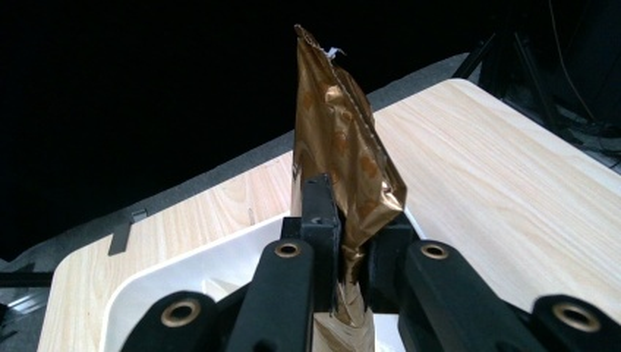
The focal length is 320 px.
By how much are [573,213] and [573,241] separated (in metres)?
0.030

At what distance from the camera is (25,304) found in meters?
1.177

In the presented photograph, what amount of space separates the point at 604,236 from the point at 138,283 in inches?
15.45

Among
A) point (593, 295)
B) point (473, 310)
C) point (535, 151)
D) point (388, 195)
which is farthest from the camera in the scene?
point (535, 151)

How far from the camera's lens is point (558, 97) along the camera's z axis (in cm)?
111.7

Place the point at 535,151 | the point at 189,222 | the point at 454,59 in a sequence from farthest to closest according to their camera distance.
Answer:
1. the point at 454,59
2. the point at 189,222
3. the point at 535,151

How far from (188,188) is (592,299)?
4.040 feet

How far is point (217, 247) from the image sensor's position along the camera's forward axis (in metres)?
0.251

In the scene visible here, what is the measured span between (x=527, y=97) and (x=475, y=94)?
1010 millimetres

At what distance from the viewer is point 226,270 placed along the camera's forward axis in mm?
274

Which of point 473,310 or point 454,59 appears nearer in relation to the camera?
point 473,310

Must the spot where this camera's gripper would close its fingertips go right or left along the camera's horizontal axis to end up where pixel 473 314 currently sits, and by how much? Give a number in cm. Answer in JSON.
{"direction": "right", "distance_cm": 1.8}

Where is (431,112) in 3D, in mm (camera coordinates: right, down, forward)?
(162, -85, 424)

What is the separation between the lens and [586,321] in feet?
0.175

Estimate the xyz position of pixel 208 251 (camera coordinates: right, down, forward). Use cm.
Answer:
(-8.0, 6.0, 25.2)

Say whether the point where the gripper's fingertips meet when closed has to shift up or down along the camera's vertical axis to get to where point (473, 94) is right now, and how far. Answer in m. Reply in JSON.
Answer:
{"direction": "up", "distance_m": 0.116}

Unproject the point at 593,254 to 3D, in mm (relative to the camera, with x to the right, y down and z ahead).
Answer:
(240, 67, 268)

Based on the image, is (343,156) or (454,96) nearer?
(343,156)

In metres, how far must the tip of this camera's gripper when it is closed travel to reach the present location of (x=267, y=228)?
0.152

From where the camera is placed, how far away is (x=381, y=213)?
76mm

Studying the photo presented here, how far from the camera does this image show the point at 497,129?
14.92 inches

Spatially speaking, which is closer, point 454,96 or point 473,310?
point 473,310

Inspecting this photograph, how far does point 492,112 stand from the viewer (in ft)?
1.307

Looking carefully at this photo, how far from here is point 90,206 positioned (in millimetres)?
1093

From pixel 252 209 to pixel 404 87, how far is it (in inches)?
42.07

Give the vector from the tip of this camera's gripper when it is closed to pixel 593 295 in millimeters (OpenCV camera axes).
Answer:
(214, 88, 136)

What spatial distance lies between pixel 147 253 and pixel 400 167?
31.9 centimetres
